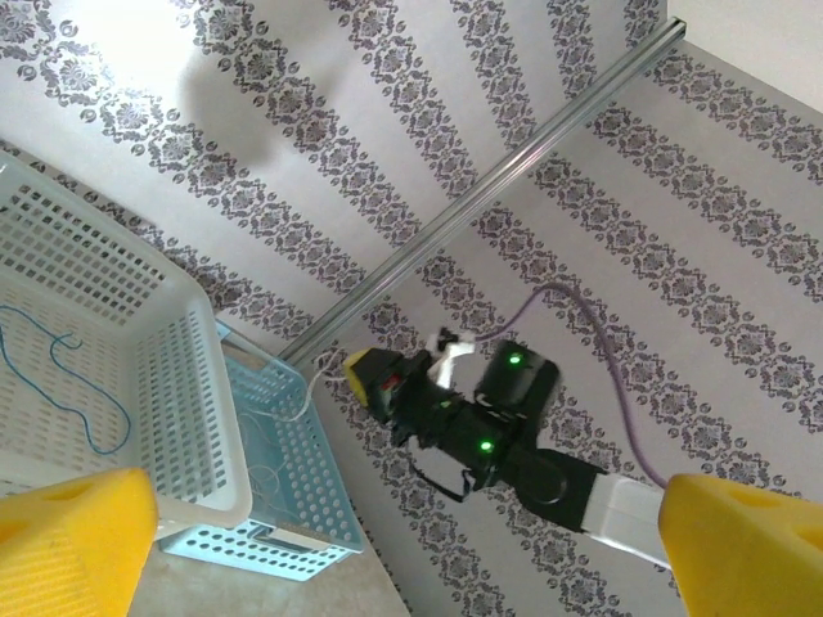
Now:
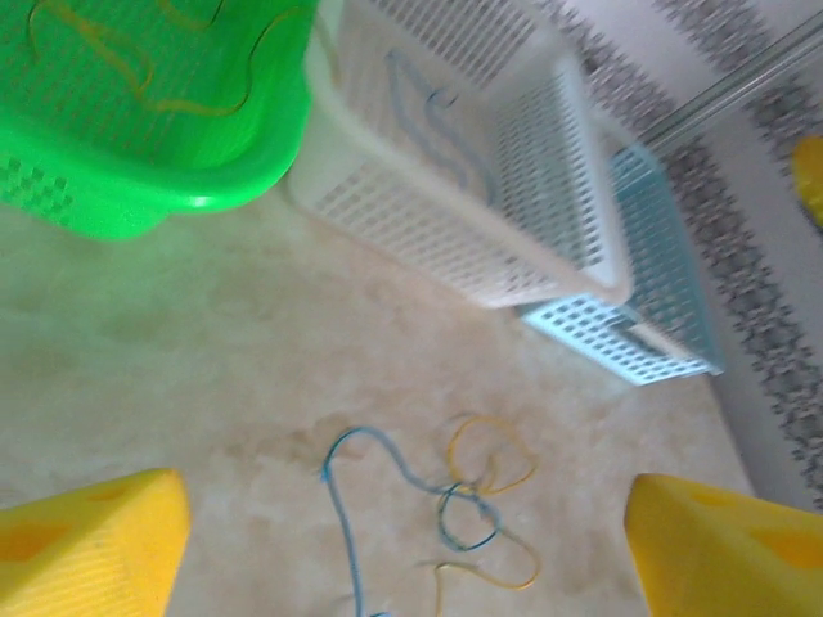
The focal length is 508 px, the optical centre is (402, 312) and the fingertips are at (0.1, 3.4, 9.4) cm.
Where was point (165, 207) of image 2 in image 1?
out of view
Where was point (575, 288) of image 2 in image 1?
[196, 519]
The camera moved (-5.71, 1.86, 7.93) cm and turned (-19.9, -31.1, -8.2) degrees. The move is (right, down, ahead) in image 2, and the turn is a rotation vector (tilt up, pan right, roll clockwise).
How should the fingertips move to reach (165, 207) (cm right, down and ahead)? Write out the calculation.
Match in image 1: out of view, so can't triangulate
Estimated depth ≈ 17.4 cm
Right of the camera = (x - centre x) * depth / focal length = (165 - 402) * 17.4 / 508 = -8.1 cm
Down from the camera = (y - centre y) * depth / focal length = (207 - 312) * 17.4 / 508 = -3.6 cm
From the fingertips = (right, down, depth) - fingertips = (-8.1, -3.6, 17.4) - (0.1, 3.4, 9.4) = (-8.2, -7.0, 8.0) cm
If I closed now, would that point be between the fingertips? no
